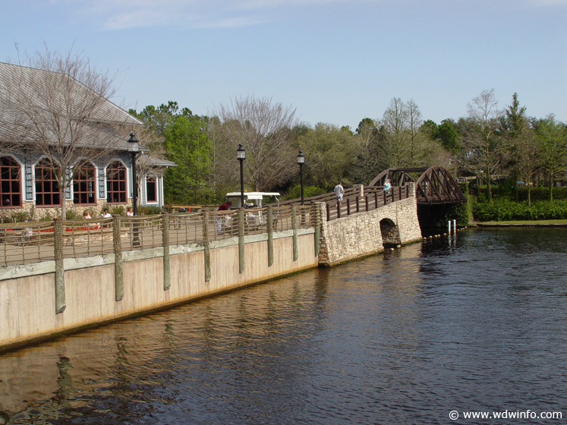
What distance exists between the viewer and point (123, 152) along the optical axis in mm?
33713

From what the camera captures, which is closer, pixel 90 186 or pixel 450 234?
pixel 90 186

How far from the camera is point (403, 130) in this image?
204 feet

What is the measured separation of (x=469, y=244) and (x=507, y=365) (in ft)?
86.2

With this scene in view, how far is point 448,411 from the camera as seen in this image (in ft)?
35.3

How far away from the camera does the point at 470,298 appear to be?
67.1 ft

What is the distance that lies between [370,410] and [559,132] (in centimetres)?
5806

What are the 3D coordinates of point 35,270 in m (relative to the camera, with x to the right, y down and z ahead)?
(-6.05, 1.41, 14.12)

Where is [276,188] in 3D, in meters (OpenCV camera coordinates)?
(-0.73, -2.55, 61.75)

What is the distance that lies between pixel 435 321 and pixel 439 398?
6181mm

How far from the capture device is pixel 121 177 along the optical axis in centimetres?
3449

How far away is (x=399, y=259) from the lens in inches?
1233

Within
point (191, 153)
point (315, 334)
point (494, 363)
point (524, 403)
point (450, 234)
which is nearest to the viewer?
point (524, 403)

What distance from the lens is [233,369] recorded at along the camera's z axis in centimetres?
1309

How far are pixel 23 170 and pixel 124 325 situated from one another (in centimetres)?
1635

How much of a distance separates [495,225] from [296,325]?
130ft

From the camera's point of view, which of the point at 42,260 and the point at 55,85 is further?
the point at 55,85

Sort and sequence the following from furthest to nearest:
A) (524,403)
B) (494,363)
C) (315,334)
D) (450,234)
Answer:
(450,234) → (315,334) → (494,363) → (524,403)

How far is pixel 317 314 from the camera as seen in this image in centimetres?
1831

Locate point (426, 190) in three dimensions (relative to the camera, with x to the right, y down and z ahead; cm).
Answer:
(1132, -177, 4576)

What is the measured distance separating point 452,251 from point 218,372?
25.0 meters

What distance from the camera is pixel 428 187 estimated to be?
45633 mm

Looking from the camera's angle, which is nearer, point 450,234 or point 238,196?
point 238,196
